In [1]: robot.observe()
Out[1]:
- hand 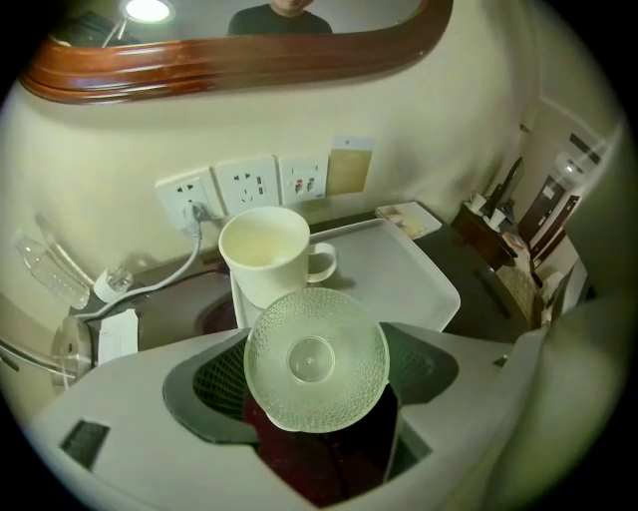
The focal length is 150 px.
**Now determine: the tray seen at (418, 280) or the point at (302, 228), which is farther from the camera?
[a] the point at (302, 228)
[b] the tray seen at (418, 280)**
b

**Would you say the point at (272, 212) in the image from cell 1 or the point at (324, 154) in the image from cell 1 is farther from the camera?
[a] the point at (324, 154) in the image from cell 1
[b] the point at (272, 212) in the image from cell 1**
a

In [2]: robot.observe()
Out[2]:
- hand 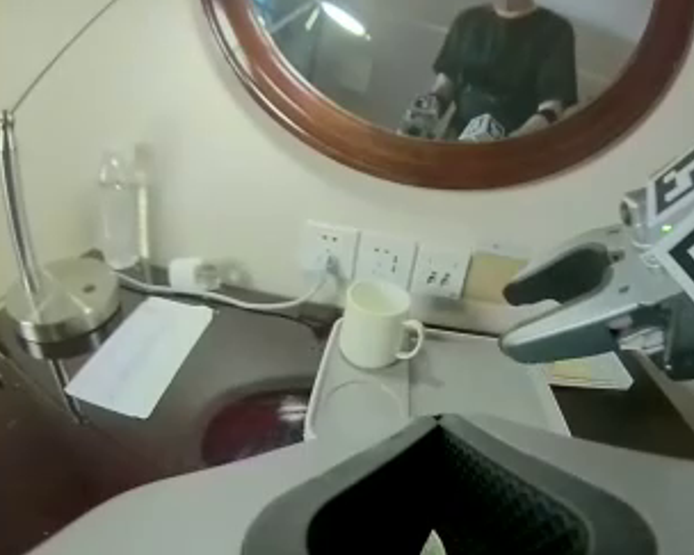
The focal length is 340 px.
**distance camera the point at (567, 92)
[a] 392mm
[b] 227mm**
a

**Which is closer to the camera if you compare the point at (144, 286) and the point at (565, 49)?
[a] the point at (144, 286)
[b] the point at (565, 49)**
b

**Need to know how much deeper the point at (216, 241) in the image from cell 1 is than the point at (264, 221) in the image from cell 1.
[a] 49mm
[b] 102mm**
b

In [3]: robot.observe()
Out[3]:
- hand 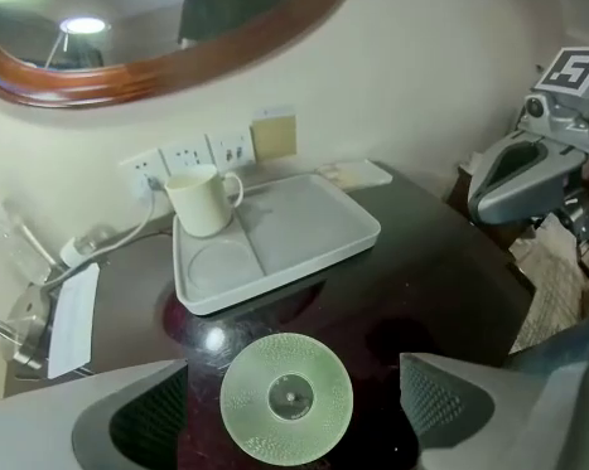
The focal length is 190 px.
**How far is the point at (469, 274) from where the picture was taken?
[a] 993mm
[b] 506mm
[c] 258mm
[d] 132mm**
c

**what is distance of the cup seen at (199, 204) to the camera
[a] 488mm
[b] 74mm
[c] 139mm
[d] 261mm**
d

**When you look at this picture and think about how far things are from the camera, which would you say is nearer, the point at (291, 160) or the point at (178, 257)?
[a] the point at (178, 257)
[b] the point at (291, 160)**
a

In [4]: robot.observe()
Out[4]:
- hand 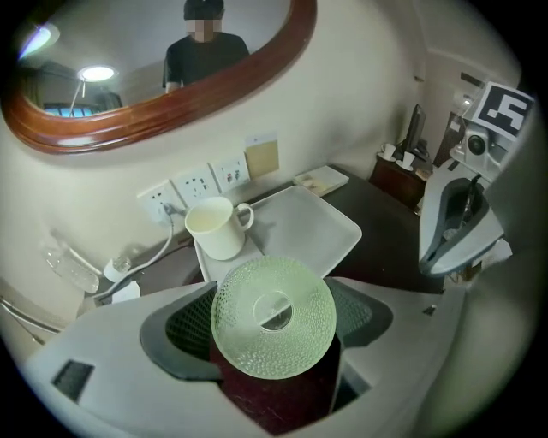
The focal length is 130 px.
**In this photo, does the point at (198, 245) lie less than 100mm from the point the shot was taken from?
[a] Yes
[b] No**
b

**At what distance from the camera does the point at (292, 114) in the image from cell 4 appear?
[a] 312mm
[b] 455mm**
a

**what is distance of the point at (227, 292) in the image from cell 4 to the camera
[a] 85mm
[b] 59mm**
a

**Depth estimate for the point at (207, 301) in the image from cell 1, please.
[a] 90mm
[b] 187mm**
b

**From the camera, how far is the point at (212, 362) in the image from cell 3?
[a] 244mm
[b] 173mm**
b

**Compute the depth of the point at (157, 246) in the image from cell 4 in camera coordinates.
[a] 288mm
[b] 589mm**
a

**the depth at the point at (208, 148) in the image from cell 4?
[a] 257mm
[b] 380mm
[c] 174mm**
a

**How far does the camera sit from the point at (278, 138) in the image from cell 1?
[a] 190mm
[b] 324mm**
a

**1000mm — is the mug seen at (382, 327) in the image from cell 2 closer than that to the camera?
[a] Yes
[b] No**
a

